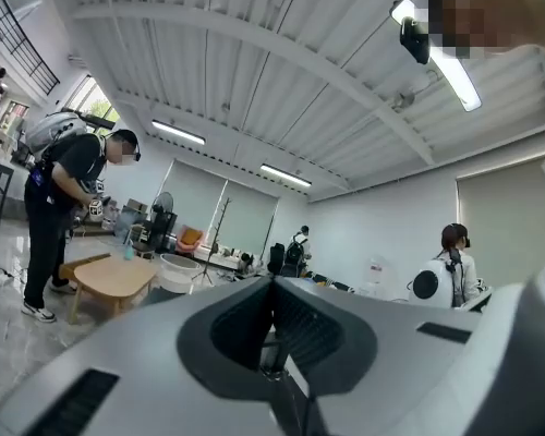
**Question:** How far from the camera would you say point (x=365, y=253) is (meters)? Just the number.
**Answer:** 2.9

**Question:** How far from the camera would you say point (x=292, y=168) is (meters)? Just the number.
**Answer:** 3.4

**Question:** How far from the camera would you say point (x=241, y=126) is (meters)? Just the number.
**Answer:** 2.6

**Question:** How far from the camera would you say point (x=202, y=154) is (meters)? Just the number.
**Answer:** 4.2

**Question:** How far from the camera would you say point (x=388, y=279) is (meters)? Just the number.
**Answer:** 2.3

